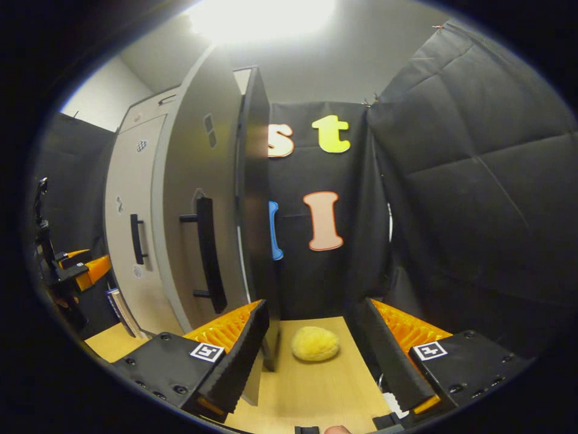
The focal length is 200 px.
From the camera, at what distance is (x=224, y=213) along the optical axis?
0.326 meters

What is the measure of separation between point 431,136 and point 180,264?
720 millimetres

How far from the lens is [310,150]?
95.5cm

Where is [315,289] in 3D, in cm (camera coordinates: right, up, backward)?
(13.0, -42.1, -92.3)

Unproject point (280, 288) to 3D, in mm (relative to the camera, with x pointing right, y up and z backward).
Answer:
(-52, -407, -913)

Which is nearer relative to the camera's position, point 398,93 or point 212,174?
point 212,174

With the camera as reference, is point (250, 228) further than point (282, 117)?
No

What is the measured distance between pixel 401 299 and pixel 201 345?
961mm

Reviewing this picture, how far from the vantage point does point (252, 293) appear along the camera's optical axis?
0.386 m

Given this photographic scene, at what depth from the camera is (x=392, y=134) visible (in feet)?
2.278

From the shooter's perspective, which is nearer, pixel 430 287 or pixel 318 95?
pixel 430 287

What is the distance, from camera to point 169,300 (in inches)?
6.13

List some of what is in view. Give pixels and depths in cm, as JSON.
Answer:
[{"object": "yellow fluffy ball", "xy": [315, 343], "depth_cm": 50.3}]

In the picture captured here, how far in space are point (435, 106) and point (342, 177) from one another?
61.8 centimetres

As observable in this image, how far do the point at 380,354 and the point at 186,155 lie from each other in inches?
10.66

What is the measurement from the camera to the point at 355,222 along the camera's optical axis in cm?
95.1

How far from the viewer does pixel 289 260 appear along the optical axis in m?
0.924

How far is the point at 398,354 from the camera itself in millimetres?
56
